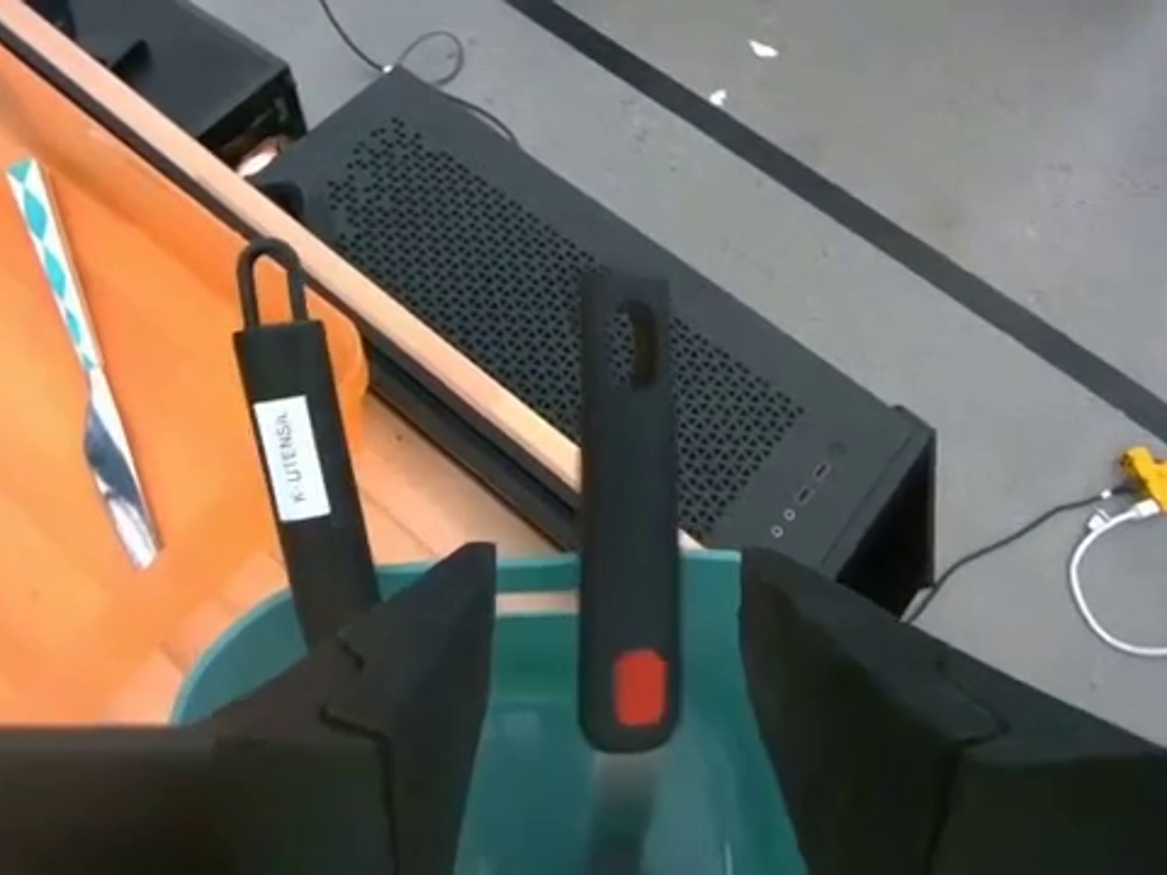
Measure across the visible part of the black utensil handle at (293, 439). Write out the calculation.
True size ~ 1.9 cm
Edges: (259, 447), (344, 428)
Size in pixels = sqrt((344 - 259)**2 + (447 - 428)**2) = 87 px
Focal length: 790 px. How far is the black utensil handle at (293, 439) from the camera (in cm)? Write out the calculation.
Distance from the camera = focal length * true size / size in pixels = 790 * 1.9 / 87 = 17.3 cm
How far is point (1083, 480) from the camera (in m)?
1.291
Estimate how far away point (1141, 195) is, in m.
1.541
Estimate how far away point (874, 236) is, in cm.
145.7
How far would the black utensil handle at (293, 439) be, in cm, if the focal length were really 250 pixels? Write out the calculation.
Distance from the camera = focal length * true size / size in pixels = 250 * 1.9 / 87 = 5.5 cm
